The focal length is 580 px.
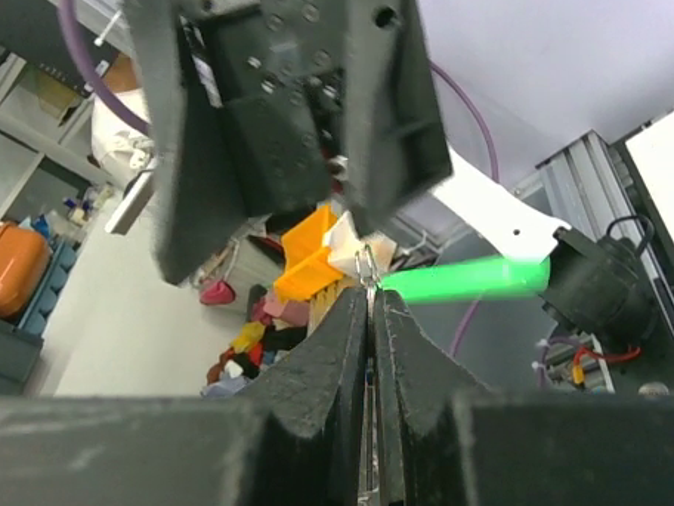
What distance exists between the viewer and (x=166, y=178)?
19.2 centimetres

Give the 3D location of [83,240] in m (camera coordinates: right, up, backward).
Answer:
(-1.099, 0.058, -2.613)

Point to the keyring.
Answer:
(367,267)

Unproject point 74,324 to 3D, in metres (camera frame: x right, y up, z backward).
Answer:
(-0.999, -0.271, -2.309)

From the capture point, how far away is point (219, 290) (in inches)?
106.12

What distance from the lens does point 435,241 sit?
88.6cm

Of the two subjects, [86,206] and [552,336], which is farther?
[86,206]

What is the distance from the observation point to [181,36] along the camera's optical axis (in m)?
0.221

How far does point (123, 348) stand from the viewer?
2.390m

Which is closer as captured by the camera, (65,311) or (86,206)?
(65,311)

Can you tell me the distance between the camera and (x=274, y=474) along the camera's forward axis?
0.043 metres

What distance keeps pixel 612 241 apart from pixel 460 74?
307 mm

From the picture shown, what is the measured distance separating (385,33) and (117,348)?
2.391 metres

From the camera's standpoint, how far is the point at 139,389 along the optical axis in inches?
92.11

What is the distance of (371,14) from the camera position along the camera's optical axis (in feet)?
0.640

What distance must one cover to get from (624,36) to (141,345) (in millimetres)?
2212

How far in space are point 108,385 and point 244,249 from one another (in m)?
0.844

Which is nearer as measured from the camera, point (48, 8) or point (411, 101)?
point (411, 101)
